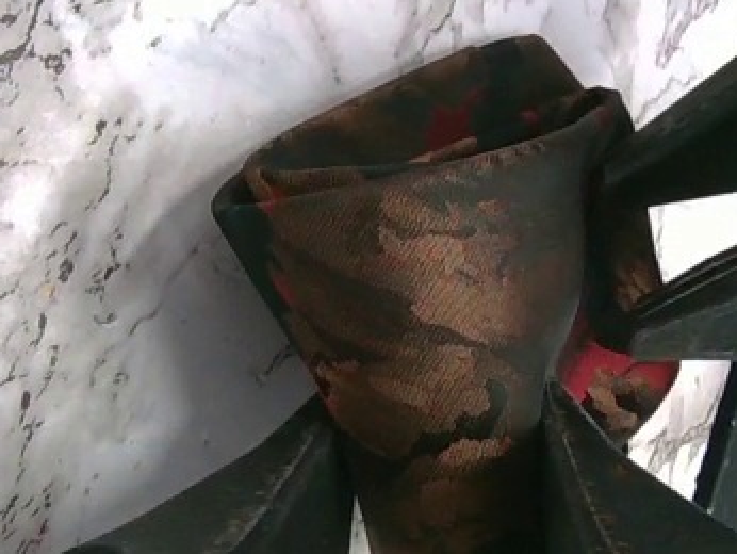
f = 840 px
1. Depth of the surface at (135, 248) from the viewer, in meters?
Relative to the camera, the surface at (135, 248) sits at a depth of 0.137m.
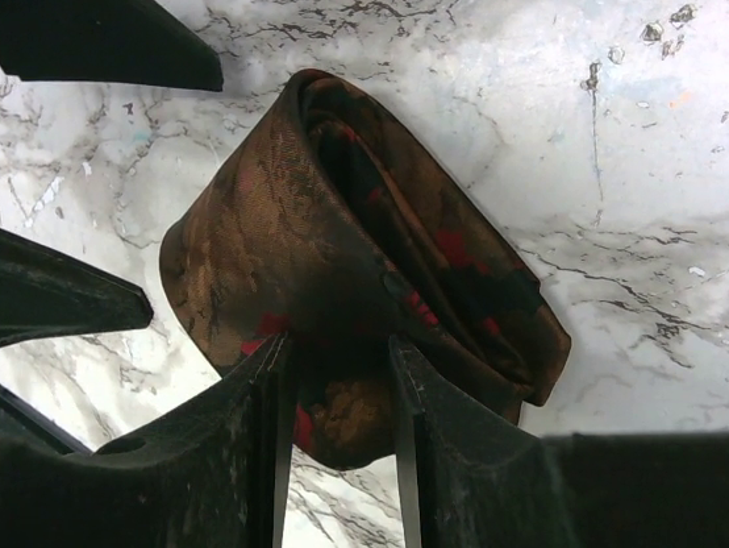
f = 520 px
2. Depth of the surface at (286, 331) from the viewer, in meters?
Relative to the camera, the surface at (286, 331) sits at a depth of 0.146m.
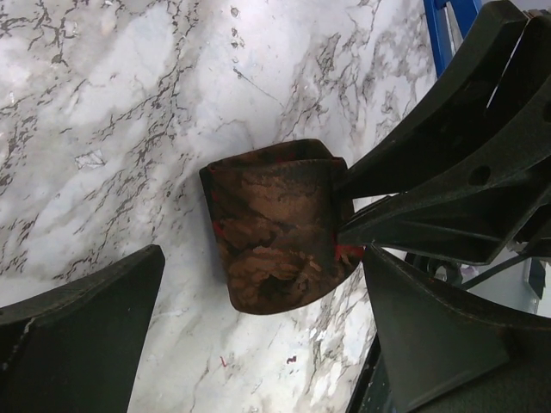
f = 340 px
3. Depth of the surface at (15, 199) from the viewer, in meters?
Relative to the camera, the surface at (15, 199) sits at a depth of 0.133m.
